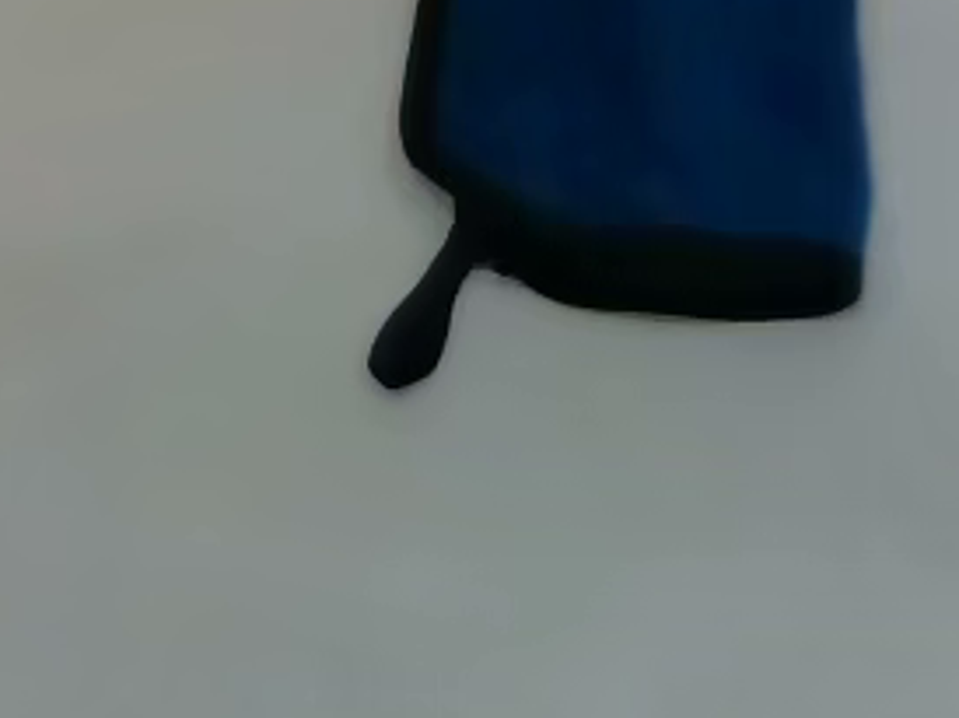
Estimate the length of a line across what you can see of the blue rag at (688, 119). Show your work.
Actual size ≈ 10.9 cm
Opposite edges: (403, 113), (861, 124)
Apparent size = sqrt((861 - 403)^2 + (124 - 113)^2) = 458 px
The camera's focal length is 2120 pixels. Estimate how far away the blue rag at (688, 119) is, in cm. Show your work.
Depth = focal length * actual size / apparent size = 2120 * 10.9 / 458 = 50.5 cm
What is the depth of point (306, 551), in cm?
49.0
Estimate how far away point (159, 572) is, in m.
0.491
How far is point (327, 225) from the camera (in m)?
0.515
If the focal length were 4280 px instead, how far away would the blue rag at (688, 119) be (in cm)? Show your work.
Depth = focal length * actual size / apparent size = 4280 * 10.9 / 458 = 101.9 cm
